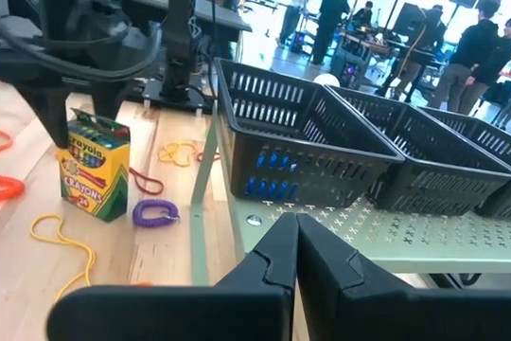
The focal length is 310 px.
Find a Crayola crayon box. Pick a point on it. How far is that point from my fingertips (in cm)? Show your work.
Where the fingertips would meet: at (300, 224), depth ≈ 10.9 cm
Crayola crayon box: at (96, 157), depth ≈ 30.9 cm
Ahead = object depth - fingertip depth = 30.9 - 10.9 = 20.0 cm
Right of the fingertips ≈ -18.7 cm
Down from the fingertips ≈ -3.3 cm
Straight-line distance = sqrt(ahead^2 + right^2 + down^2) = sqrt(20.0^2 + (-18.7)^2 + (-3.3)^2) = 27.6 cm
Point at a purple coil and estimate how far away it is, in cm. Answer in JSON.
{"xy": [169, 217], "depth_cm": 37.6}
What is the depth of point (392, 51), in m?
3.442
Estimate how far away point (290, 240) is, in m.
0.082
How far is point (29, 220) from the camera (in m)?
0.322
